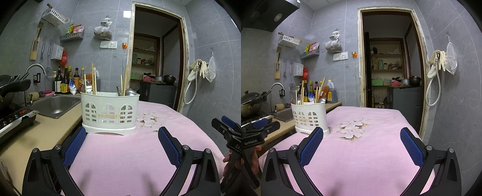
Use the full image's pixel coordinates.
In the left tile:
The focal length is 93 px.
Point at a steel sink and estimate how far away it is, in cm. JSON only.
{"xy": [56, 105], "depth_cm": 65.8}
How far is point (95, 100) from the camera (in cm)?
25.3
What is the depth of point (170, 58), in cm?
151.0
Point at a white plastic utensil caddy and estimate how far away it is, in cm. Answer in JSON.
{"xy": [110, 112], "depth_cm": 26.2}
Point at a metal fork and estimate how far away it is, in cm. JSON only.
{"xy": [89, 88], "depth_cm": 30.4}
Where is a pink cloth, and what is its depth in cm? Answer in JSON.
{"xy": [120, 158], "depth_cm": 18.3}
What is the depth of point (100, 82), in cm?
91.3
